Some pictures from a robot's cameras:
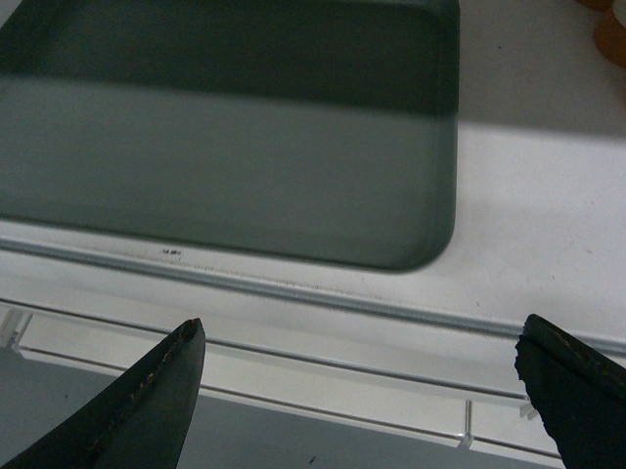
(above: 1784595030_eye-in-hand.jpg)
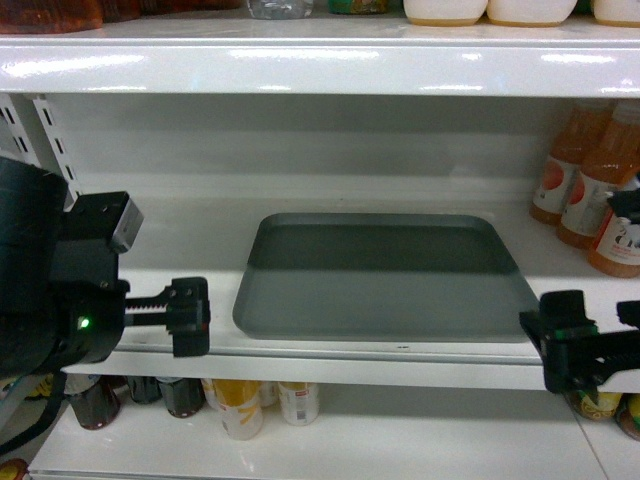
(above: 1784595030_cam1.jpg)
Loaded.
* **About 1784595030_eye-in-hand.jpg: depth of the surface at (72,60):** 31 cm
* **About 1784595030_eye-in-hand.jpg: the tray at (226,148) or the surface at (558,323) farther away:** the tray at (226,148)
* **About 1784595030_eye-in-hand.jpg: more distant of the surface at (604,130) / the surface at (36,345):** the surface at (36,345)
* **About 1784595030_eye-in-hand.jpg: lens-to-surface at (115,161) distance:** 26 cm
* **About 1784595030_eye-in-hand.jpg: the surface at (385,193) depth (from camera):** 23 cm
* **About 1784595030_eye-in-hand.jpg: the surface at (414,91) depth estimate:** 27 cm
